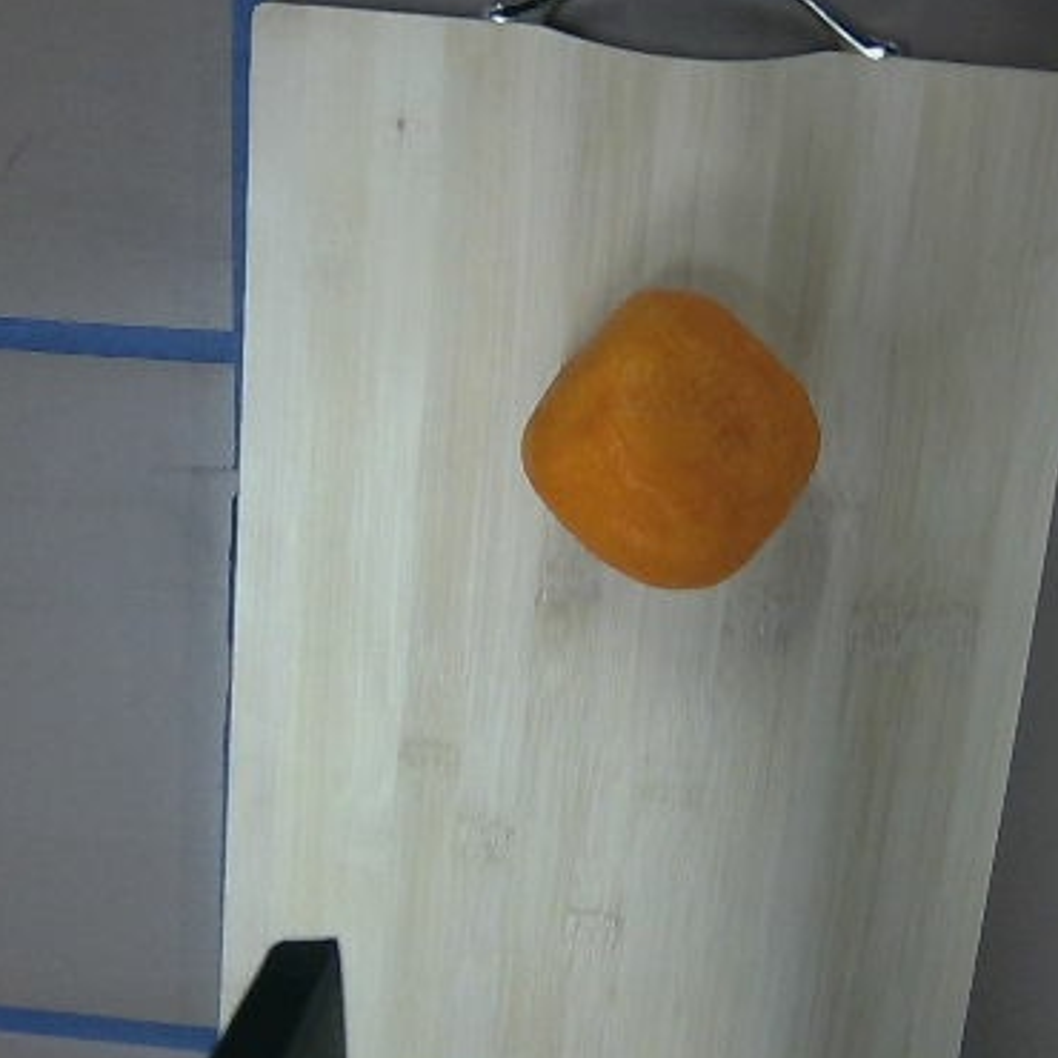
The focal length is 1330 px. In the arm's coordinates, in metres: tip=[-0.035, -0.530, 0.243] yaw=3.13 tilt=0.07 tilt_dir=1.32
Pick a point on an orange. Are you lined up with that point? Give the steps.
Orange: at (673, 436)
Going straight down, the gripper lands at: (699, 593)
Error right in the image ≈ -0.005 m
Error up in the image ≈ 0.043 m
Image right, in the arm's axes = (cos(yaw), sin(yaw)) = (cos(3.13), sin(3.13)) = (-1.000, 0.012)
Image up, in the arm's axes = (-sin(yaw), cos(yaw)) = (-0.012, -1.000)
Move = error right * image right + error up * image up = -0.005 * (-1.000, 0.012) + 0.043 * (-0.012, -1.000) = (0.004, -0.043) m
Target = tip + move = (-0.035, -0.530) + (0.004, -0.043) = (-0.031, -0.573) m
Distance to move = sqrt(0.004^2 + (-0.043)^2) = 0.043 m
Lined up (within 0.02 m)? 0.043 >= 0.02, so no
